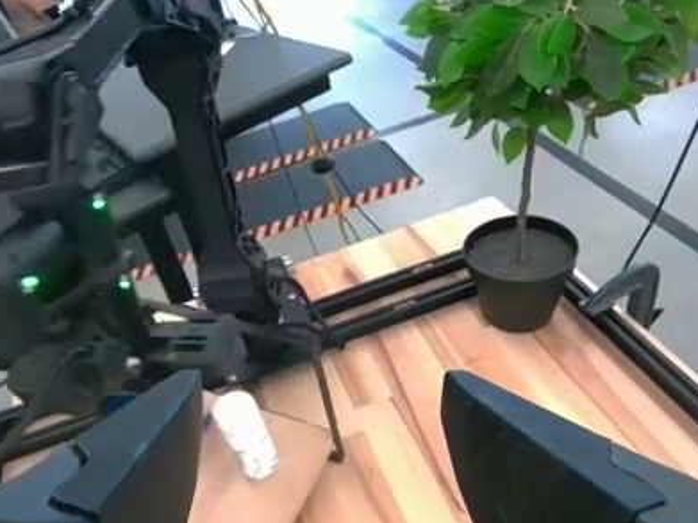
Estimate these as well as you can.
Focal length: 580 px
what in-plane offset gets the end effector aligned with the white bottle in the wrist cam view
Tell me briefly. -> Roughly 1.8 inches to the left and 9.1 inches down.
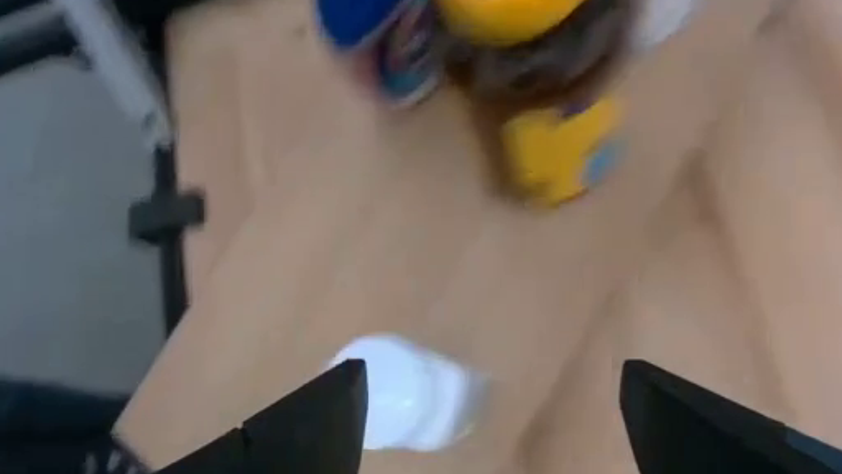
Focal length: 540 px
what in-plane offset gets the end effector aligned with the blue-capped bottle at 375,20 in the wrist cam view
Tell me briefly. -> Roughly 1.7 inches to the left and 3.3 inches up.
